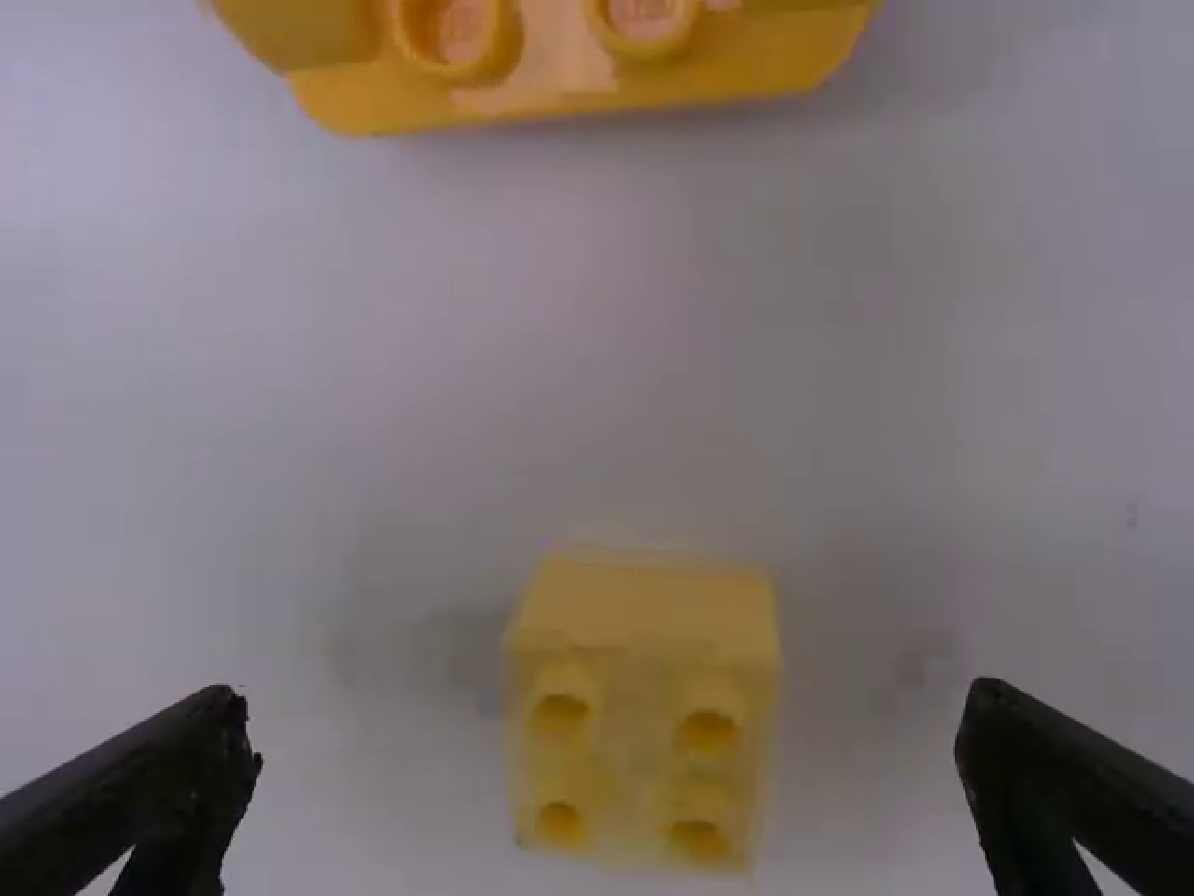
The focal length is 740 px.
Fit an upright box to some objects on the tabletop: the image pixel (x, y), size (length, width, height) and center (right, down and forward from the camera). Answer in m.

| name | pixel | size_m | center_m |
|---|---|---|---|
| yellow toy block | [640, 695] | [0.031, 0.030, 0.023] | [0.006, 0.032, 0.094] |

